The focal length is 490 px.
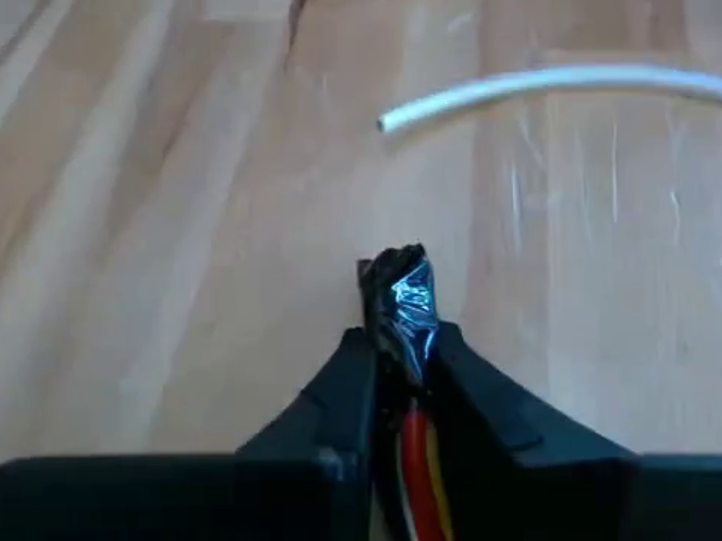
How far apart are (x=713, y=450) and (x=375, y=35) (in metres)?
0.14

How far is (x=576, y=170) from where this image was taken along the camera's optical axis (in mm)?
121

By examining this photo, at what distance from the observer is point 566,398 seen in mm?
99

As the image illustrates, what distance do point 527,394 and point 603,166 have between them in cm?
7.3

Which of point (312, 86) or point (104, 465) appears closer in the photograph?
point (104, 465)

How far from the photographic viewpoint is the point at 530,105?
0.13 metres

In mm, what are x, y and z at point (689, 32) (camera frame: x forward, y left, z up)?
(136, -92, 67)

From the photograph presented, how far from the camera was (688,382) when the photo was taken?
97mm

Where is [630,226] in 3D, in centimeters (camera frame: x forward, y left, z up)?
(11.3, -6.3, 1.0)

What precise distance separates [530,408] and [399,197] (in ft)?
0.22

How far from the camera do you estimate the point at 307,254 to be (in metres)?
0.12

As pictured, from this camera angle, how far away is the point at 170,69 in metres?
0.15

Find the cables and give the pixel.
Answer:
[409, 301]

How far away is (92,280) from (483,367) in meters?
0.10

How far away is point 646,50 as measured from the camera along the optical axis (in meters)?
0.14

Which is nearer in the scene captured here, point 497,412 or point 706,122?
point 497,412

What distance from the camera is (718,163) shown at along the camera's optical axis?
0.386 ft

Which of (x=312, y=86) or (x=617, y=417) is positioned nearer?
(x=617, y=417)
